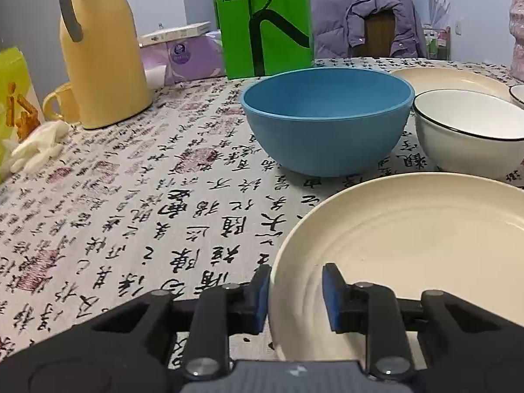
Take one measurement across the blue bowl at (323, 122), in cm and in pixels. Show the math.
Actual span: about 12.0 cm
Edges: (248, 122), (406, 122)
Span in the image = 406 - 248 = 158 px
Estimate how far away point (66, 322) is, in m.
0.162
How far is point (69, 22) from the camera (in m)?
0.340
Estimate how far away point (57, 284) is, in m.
0.188
